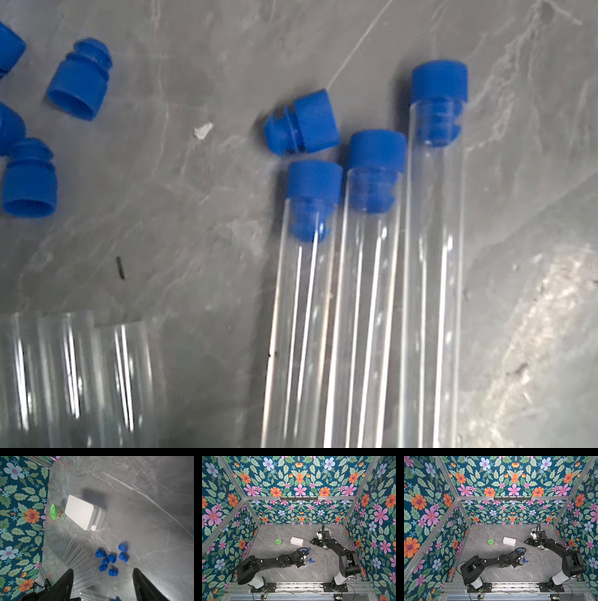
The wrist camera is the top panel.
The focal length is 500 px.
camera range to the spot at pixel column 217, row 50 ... 0.158 meters
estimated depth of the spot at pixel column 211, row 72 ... 0.157 meters
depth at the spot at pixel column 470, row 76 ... 0.158 meters
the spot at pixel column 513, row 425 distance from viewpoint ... 0.145 meters
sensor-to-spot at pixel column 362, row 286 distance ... 0.149 meters
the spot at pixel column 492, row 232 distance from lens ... 0.152 meters
